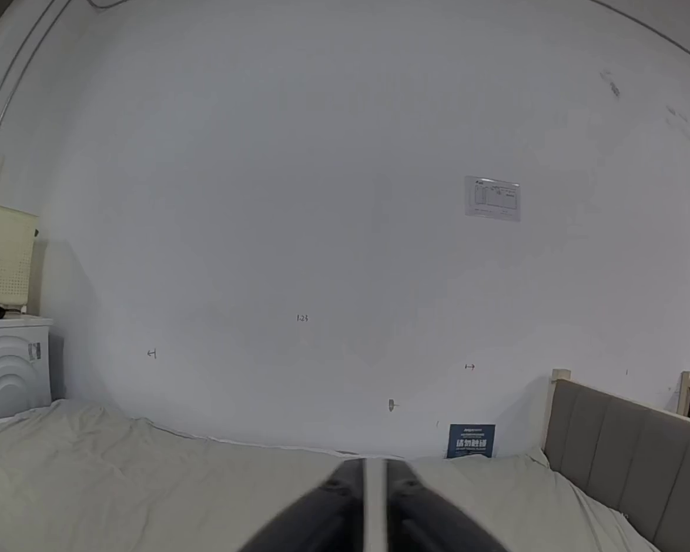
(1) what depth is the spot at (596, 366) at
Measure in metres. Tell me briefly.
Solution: Seen from the camera, the spot at (596, 366) lies at a depth of 1.050 m.
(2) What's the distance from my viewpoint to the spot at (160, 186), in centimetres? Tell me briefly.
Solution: The distance between the lens and the spot at (160, 186) is 131.6 cm.
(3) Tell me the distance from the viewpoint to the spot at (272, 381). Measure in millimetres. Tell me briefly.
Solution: From where the picture was taken, the spot at (272, 381) is about 1158 mm away.
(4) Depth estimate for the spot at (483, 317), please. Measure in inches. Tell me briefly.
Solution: In this image, the depth of the spot at (483, 317) is roughly 44.3 in.
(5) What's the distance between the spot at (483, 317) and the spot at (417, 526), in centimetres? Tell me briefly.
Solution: The real-world distance between the spot at (483, 317) and the spot at (417, 526) is approximately 117.2 cm.
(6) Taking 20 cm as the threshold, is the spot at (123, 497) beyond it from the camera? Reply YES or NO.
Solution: YES
